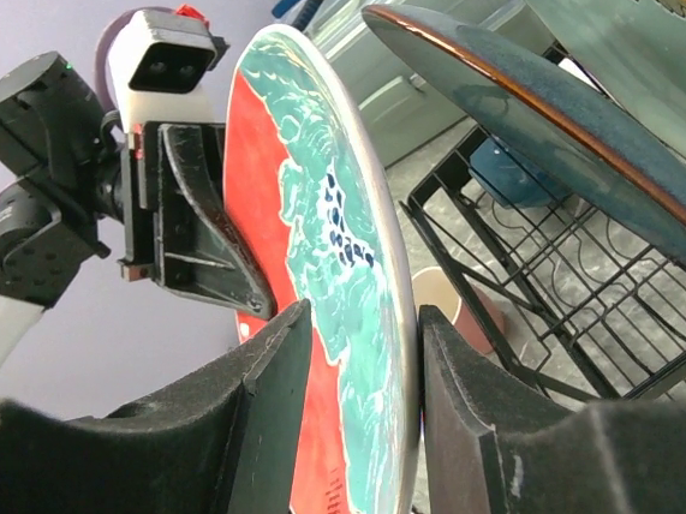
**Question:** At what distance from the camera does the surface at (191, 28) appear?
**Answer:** The camera is 30.1 centimetres from the surface at (191, 28).

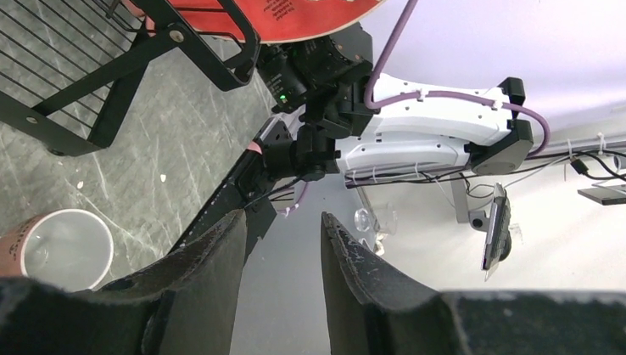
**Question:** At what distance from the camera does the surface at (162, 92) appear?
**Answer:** The camera is 48.1 centimetres from the surface at (162, 92).

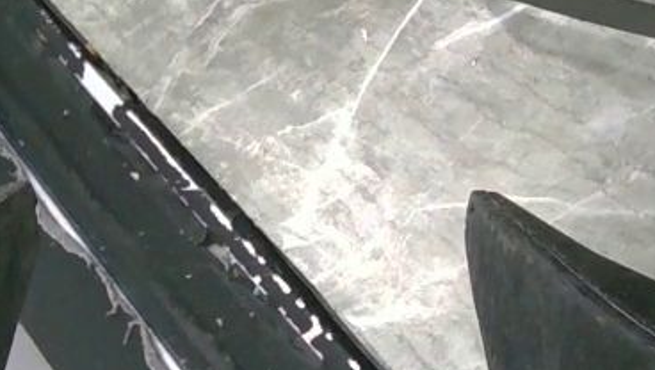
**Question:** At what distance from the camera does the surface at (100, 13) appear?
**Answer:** The camera is 36.7 centimetres from the surface at (100, 13).

